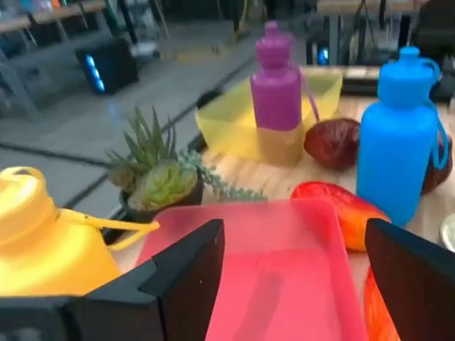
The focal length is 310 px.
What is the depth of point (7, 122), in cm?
297.9
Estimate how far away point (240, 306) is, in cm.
30.0
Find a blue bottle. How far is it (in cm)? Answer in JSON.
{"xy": [399, 121], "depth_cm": 28.8}
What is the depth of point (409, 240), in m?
0.09
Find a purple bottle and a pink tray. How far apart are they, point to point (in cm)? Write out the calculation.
Purple bottle: at (275, 80), depth ~ 41.6 cm
Pink tray: at (287, 299), depth ~ 30.1 cm
Offset in the image plane ~ 25.0 cm
Depth offset = 41.6 - 30.1 = 11.5 cm
Total distance = sqrt(offset in the image plane**2 + depth offset**2) = sqrt(25.0**2 + 11.5**2) = 27.5 cm
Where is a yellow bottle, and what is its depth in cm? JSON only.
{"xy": [37, 241], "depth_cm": 18.6}
